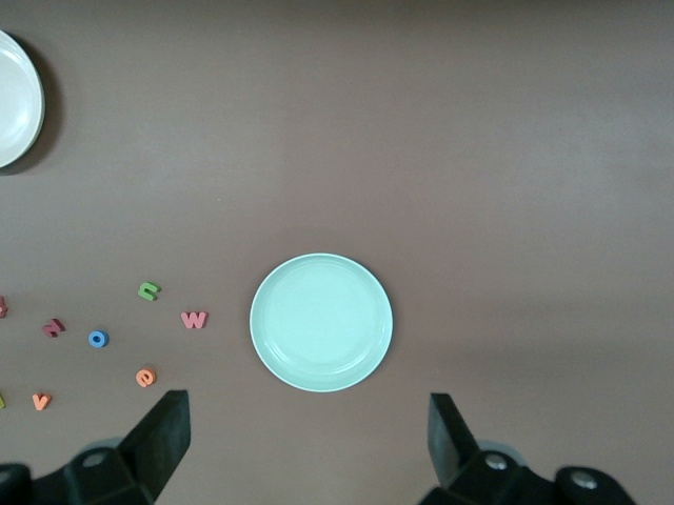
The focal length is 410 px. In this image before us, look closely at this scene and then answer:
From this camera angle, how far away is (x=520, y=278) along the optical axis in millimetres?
566

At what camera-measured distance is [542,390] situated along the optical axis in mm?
582

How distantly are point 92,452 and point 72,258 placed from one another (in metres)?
0.59

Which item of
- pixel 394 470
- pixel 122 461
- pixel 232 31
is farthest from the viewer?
pixel 394 470

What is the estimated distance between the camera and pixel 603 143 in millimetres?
541

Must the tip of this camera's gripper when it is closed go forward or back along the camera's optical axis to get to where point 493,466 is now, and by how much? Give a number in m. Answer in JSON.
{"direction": "back", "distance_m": 0.062}

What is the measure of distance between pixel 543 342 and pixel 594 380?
0.09 metres

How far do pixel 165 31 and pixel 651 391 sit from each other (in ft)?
2.77

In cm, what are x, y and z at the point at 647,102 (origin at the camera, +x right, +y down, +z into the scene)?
(40.6, -20.0, 53.3)

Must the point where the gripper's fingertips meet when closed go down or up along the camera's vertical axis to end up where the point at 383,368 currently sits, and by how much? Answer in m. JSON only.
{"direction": "down", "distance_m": 0.107}

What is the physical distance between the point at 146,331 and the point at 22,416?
9.80 inches

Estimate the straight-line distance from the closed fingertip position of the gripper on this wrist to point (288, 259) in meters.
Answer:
0.42

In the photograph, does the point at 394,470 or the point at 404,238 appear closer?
the point at 404,238

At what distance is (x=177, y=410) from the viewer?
0.14 metres

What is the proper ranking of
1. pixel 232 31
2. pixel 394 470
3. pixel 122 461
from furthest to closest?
pixel 394 470 → pixel 232 31 → pixel 122 461

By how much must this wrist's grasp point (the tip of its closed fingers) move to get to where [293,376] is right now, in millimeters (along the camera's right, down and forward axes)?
(-56, 116, 421)

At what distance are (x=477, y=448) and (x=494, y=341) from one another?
0.50 metres

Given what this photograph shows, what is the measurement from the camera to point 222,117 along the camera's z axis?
1.842ft

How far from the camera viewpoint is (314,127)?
1.828 feet

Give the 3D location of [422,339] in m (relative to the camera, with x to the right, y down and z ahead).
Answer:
(0.119, 0.122, 0.583)

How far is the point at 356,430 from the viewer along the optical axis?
1.985 feet

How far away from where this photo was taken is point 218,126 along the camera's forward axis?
563 mm

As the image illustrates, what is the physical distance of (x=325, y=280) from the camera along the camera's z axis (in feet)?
1.89

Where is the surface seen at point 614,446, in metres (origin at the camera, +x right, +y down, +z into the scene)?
(0.398, 0.279, 0.584)

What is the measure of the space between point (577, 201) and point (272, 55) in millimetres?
460
